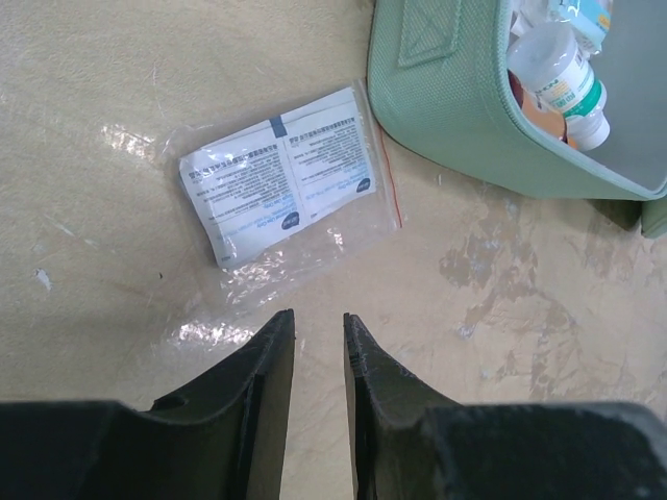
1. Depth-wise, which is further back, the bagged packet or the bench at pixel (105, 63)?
The bagged packet is the more distant one.
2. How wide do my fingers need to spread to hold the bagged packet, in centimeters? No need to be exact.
About 8cm.
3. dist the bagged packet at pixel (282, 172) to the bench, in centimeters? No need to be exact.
Somewhere around 8cm.
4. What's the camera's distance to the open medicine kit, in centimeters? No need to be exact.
18cm.
